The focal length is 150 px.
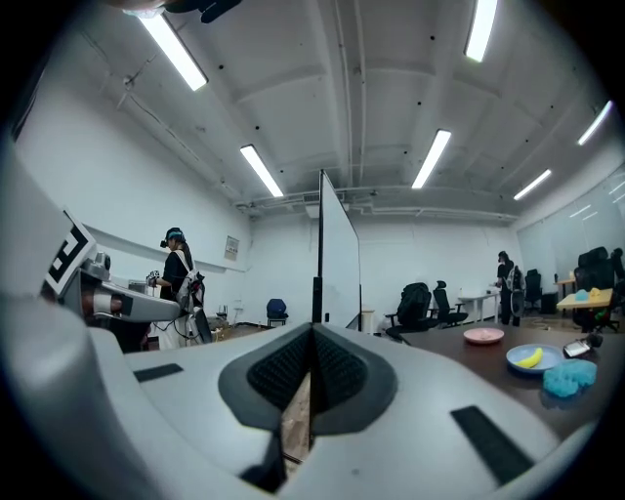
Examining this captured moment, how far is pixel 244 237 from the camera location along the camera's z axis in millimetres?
3753

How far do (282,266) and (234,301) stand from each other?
151.9 cm

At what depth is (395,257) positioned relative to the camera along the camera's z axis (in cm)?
317.6

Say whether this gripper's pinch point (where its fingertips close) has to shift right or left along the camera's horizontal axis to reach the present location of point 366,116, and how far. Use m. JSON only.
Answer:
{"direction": "right", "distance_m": 0.850}

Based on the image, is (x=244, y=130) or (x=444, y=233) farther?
(x=444, y=233)

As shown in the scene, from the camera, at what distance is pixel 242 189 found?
120.29 inches

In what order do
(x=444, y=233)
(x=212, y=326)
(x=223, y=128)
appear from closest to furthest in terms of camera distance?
1. (x=223, y=128)
2. (x=212, y=326)
3. (x=444, y=233)

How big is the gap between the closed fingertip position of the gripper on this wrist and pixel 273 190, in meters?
2.787

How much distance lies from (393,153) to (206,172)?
12.109 ft

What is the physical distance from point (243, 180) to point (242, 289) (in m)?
2.727

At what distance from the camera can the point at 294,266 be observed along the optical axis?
11.820 ft

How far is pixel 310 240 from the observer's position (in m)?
3.696

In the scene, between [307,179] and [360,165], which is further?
[307,179]

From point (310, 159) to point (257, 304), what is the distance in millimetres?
3557

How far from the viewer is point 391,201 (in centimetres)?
334.8

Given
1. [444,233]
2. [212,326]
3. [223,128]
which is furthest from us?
[444,233]

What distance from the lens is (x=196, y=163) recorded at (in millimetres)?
2047

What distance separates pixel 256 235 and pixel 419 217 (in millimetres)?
4419

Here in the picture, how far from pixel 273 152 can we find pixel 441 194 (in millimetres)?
4245

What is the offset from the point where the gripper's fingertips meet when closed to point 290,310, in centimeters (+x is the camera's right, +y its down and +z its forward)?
(-54.4, 137.9, 322.5)

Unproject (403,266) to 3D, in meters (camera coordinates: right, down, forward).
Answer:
(2.080, 0.376, 3.085)

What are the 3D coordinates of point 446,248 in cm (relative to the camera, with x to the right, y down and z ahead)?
(326.3, -3.3, 289.1)

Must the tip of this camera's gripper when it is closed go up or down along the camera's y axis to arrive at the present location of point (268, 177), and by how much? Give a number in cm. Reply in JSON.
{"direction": "up", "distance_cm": 123.2}

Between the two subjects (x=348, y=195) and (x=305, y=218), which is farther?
(x=305, y=218)

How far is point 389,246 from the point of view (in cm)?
327.3

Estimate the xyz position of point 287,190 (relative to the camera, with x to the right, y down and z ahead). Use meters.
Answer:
(-0.657, -1.487, 3.530)

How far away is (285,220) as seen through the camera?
3968mm
